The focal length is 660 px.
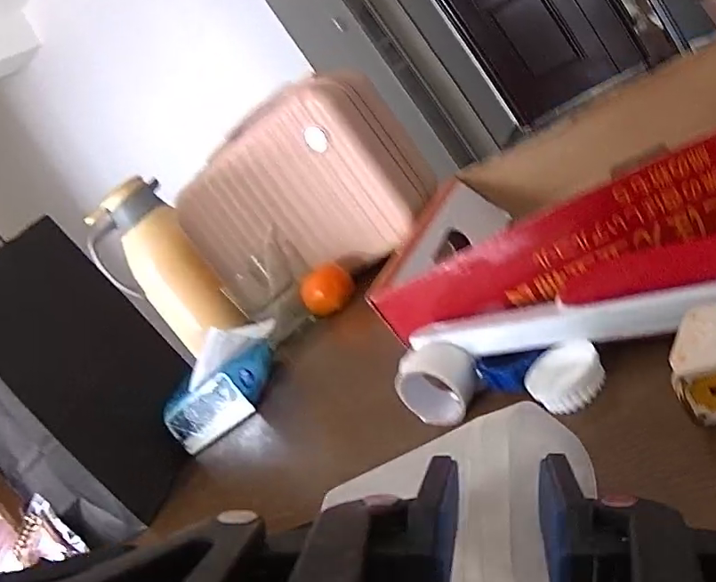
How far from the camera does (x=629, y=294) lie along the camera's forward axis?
304 millimetres

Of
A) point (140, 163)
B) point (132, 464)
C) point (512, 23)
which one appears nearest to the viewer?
point (132, 464)

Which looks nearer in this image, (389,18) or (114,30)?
(114,30)

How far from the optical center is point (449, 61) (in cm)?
442.4

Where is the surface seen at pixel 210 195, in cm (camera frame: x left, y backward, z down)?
(19.4, -84.3, -12.3)

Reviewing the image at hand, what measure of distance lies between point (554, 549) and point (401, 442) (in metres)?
0.31

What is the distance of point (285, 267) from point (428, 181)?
0.693 ft

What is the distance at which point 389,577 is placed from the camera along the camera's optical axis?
0.09m

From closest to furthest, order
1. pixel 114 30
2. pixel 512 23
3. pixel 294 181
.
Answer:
pixel 294 181 < pixel 114 30 < pixel 512 23

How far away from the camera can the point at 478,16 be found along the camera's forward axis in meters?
4.58

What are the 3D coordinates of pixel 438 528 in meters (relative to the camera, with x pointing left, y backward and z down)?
(-0.012, -0.101, 0.038)

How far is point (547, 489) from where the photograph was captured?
0.12 m

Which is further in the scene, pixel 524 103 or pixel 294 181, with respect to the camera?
pixel 524 103

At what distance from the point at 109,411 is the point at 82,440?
5.8 centimetres

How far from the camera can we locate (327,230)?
81.5cm

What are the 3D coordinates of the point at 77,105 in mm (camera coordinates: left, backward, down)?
(1666, -3511, -1058)

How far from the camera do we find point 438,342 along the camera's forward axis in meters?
0.39

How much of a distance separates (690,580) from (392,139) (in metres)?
0.78

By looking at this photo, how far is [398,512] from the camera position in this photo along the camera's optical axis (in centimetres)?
10.3

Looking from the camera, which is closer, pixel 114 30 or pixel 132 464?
pixel 132 464

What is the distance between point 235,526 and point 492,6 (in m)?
4.99

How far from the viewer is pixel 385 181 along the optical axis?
29.96 inches

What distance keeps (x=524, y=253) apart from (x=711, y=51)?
267 millimetres
